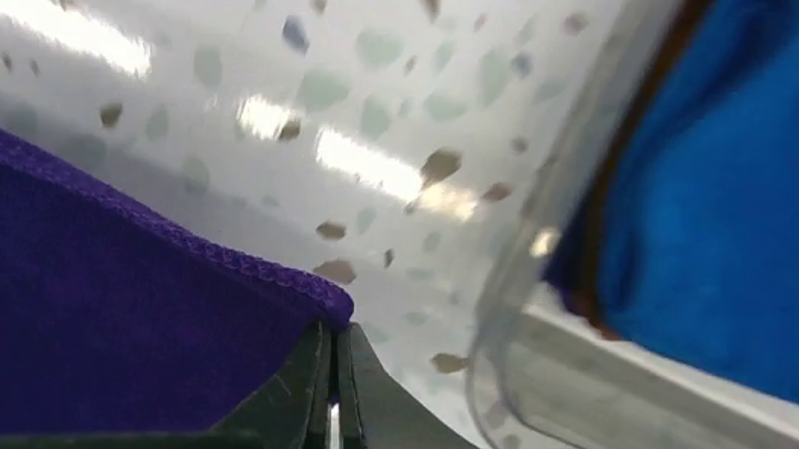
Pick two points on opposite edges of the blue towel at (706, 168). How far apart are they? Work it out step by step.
Physical size ≈ 13.8 cm
Edges: (706, 18), (706, 369)
Size in pixels = 369 - 18 = 351 px
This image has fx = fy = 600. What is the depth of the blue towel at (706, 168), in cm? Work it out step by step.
Depth = focal length * physical size / size in pixels = 600 * 13.8 / 351 = 23.6 cm
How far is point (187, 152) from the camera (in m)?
0.280
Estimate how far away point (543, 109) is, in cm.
29.1
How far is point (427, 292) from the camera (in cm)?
30.3
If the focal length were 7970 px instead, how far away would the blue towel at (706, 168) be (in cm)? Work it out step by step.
Depth = focal length * physical size / size in pixels = 7970 * 13.8 / 351 = 313.4 cm
